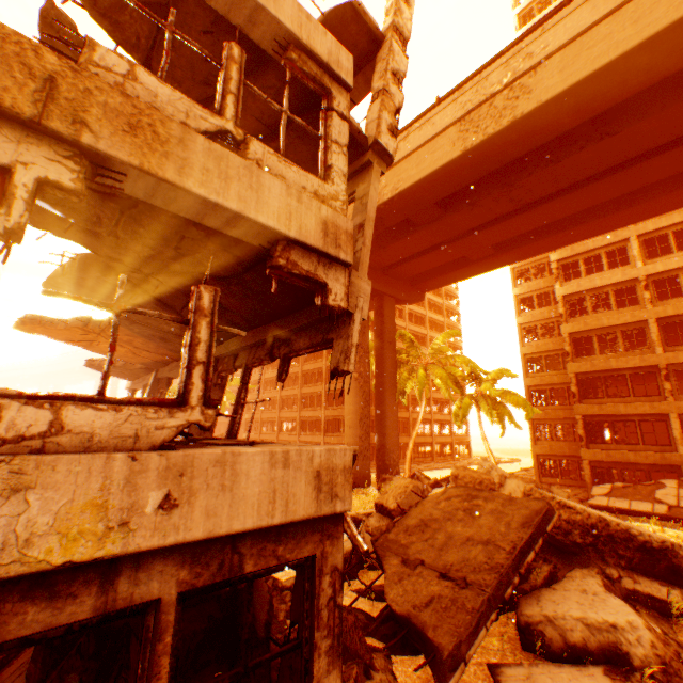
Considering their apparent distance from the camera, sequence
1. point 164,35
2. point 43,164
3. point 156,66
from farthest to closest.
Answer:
1. point 156,66
2. point 164,35
3. point 43,164

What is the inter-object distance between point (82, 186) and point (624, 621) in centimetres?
825

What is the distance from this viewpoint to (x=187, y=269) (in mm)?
5230

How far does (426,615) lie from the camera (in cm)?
472

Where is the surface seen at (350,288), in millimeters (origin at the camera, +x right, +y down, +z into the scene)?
(137, -795, 5141)

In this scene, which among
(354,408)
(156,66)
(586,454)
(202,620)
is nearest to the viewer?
(202,620)

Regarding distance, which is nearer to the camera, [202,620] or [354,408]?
[202,620]

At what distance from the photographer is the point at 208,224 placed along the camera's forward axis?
3.69 meters

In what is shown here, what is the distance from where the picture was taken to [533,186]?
1642 cm

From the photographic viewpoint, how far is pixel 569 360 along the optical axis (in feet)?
82.7

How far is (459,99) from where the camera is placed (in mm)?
14727

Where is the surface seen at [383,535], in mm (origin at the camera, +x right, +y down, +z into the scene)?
(852, 3915, 6902)

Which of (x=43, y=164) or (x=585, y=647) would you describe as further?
(x=585, y=647)

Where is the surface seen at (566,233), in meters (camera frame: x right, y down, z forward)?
(13.32, -6.42, 20.25)

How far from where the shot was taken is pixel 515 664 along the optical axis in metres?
4.73

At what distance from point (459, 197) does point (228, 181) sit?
58.3ft

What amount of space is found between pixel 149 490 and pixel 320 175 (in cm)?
421

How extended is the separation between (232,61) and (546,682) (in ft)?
28.5

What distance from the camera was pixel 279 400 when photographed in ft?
159

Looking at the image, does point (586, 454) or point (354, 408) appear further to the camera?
point (586, 454)

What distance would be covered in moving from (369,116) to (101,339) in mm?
8968

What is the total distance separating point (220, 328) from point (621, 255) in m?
33.5

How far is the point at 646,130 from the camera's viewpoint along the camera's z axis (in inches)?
526
